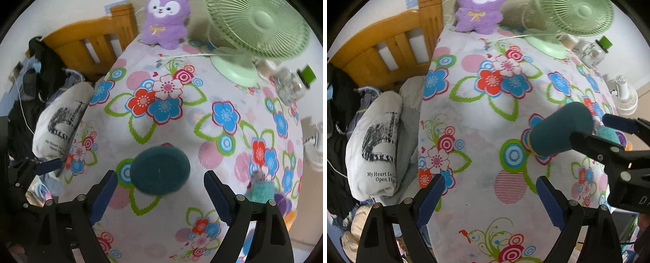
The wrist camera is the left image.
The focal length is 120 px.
- How far off is the flowered tablecloth at pixel (181,125) from the dark teal cup at pixel (160,171)?
1: 5.7 inches
2: 2.6 inches
3: 12.5 inches
- 1
- Is the dark teal cup at pixel (160,171)'s width under 2 inches?
1: Yes
2: No
- 2
- I want to know how far the flowered tablecloth at pixel (181,125) is from the camera.
1: 101.5 inches
2: 46.3 inches
3: 21.1 inches
4: 9.7 inches
- 4
- Range to the dark teal cup at pixel (160,171)?
1: 8.6 inches
2: 2.5 inches
3: 1.4 inches
4: 4.7 inches
- 4
